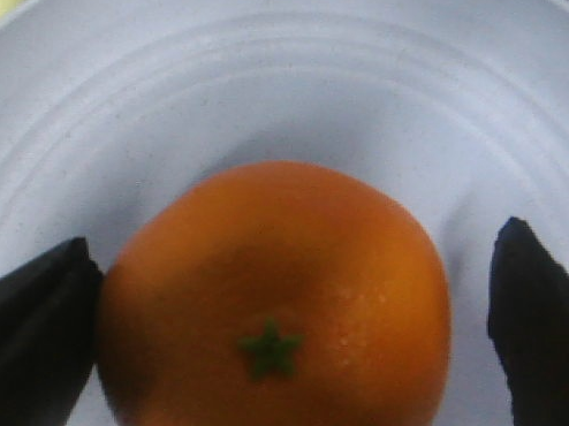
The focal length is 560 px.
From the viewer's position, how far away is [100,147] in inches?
6.69

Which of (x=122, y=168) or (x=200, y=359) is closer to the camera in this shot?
(x=200, y=359)

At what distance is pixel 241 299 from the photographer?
8.8cm

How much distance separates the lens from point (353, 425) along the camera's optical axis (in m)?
0.09

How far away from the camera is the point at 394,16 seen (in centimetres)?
16.0

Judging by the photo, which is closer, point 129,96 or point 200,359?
point 200,359

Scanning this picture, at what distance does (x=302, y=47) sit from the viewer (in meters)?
0.17

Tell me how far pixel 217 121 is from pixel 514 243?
101 millimetres

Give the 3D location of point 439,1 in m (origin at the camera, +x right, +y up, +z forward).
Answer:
(0.044, 0.060, 0.154)

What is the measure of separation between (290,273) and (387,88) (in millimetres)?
96

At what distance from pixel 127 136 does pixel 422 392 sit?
0.12 meters

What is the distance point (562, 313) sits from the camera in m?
0.08

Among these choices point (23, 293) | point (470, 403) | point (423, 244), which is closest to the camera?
point (23, 293)

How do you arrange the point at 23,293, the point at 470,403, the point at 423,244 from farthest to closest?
the point at 470,403 → the point at 423,244 → the point at 23,293

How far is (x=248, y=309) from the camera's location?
87 mm

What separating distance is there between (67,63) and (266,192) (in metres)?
0.09

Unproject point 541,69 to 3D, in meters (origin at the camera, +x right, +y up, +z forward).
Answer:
(0.072, 0.040, 0.153)

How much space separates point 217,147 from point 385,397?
100mm

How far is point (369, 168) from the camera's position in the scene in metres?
0.17

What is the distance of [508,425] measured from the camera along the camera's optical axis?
15.5 cm

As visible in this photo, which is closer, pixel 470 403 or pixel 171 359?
pixel 171 359

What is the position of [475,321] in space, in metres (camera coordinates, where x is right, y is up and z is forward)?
(0.053, -0.030, 0.160)

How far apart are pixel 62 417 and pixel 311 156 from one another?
9.8 cm
